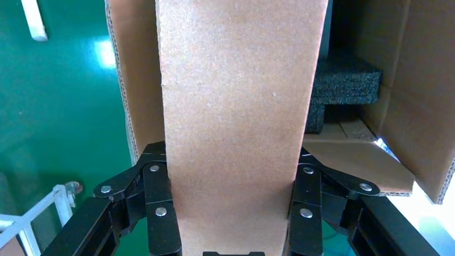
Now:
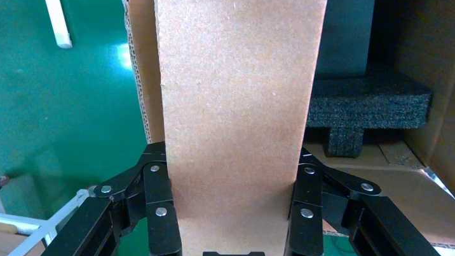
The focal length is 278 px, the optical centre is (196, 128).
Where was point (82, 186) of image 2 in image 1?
[59, 182]
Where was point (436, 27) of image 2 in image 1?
[384, 12]
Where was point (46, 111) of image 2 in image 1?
[20, 105]
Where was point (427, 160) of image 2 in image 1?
[379, 131]
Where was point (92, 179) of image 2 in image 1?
[69, 175]
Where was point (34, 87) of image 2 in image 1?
[7, 81]
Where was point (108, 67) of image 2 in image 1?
[85, 60]
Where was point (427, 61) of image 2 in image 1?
[378, 43]
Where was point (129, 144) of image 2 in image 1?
[107, 139]
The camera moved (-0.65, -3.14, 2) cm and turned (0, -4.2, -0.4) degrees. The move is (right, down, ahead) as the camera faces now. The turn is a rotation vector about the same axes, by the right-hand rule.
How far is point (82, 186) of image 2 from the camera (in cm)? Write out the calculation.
Same point in image 1: (59, 182)
Lens distortion: small
Corrected for the turn = (59, 182) rotated by (0, 4.2, 0.4) degrees = (83, 179)
Parallax in y = 179 − 186 = -7 px, too small to triangulate
Depth ≈ 162.2 cm
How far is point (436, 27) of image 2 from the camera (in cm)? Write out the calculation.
Same point in image 1: (384, 12)
Lens distortion: small
Corrected for the turn = (384, 12) rotated by (0, 4.2, 0.4) degrees = (416, 7)
Parallax in x = 416 − 436 = -20 px
Pixels from centre = 416 − 196 = 220 px
Depth = (focal length × move right − pixels from centre × move ahead) / parallax = (278 × (-0.65) − 220 × 2) / (-20) = (-180.7 − 440) / (-20) = -620.7 / (-20) = 31.0 cm
